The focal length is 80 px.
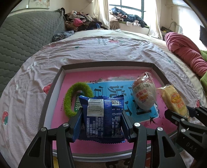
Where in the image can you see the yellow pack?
(174, 99)

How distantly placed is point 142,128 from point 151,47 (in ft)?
1.820

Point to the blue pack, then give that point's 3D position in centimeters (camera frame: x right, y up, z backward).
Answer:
[103,116], at (0.2, -3.5, -9.6)

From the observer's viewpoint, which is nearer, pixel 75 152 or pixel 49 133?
pixel 49 133

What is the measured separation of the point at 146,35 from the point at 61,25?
1.383 m

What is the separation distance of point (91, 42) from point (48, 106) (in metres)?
0.434

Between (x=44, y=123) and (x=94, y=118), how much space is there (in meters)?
0.103

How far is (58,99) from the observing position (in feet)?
0.541

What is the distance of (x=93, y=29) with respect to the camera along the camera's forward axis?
1206 millimetres

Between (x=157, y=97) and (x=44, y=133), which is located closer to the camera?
(x=44, y=133)

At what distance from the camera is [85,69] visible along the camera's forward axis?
0.225 metres

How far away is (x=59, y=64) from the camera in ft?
0.858

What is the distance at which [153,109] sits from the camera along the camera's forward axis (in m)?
0.145

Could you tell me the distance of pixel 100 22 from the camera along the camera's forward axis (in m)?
1.412

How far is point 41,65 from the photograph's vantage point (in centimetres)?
27.8

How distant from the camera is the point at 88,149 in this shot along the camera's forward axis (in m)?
0.100

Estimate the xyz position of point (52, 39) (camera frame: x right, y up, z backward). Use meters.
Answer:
(-0.605, 0.597, -0.697)

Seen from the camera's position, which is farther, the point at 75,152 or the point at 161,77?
the point at 161,77

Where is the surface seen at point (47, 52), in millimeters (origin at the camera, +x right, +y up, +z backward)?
(-349, 229, -376)
